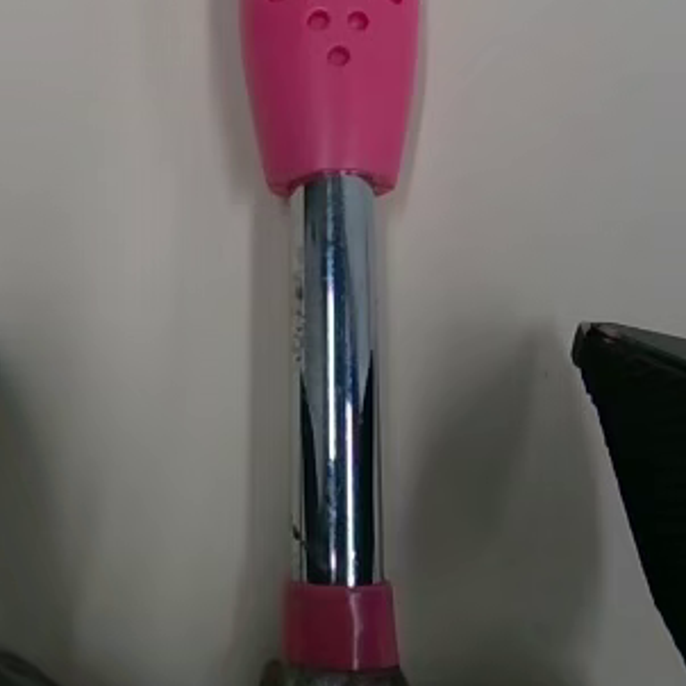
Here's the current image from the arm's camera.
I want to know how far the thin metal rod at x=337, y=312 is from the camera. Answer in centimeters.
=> about 9.3 cm
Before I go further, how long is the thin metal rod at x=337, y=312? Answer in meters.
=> about 0.043 m
